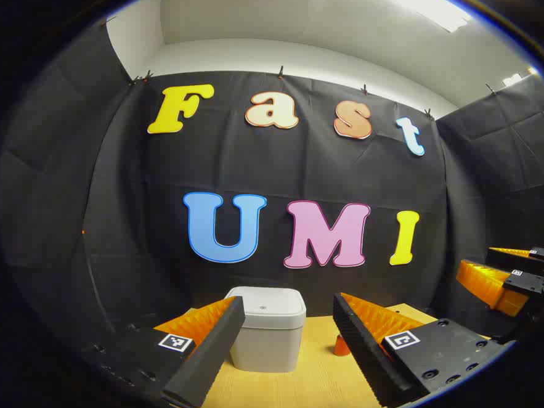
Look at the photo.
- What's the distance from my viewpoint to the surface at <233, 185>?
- 762 mm
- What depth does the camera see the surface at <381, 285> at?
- 786 mm
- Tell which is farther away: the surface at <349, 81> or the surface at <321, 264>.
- the surface at <349, 81>
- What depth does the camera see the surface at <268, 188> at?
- 772 mm
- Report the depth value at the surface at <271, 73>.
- 821 mm
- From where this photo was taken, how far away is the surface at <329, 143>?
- 793 mm
